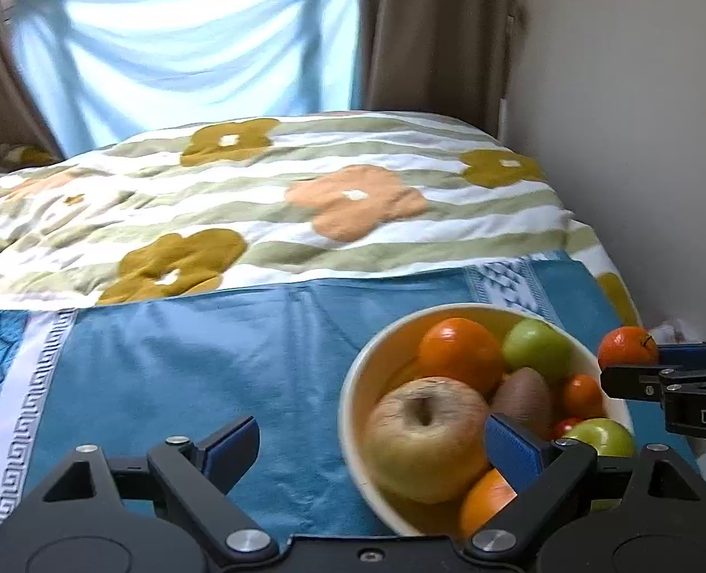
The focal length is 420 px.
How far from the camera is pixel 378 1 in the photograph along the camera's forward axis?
1171 mm

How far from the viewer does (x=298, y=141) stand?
1.068 meters

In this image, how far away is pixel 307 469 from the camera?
251 mm

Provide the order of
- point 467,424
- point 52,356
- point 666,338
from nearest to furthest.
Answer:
point 467,424
point 52,356
point 666,338

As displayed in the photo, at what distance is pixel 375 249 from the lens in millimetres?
762

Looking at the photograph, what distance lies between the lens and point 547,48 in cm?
102.3

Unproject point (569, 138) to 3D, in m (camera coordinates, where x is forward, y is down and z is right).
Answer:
(1.033, -0.443, 0.614)

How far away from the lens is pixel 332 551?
58 mm

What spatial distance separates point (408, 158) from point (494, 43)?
659 mm

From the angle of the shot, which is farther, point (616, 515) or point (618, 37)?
point (618, 37)

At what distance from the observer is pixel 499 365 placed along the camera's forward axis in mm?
263

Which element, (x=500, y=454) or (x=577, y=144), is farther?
(x=577, y=144)

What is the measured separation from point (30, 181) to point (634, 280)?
171.3 cm

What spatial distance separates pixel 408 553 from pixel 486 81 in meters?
1.556

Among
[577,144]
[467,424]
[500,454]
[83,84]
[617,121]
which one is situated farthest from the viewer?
[83,84]

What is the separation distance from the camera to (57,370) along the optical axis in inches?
12.05

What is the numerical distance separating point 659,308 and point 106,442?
1.037 metres

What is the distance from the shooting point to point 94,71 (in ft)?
3.933

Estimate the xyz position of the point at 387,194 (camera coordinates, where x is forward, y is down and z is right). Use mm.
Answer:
(882, -198, 73)

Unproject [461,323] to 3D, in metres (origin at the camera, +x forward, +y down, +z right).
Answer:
(0.276, 0.024, 0.074)

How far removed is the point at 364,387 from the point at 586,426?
145 mm

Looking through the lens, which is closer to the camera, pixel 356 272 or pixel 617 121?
pixel 356 272

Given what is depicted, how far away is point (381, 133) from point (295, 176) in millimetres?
319
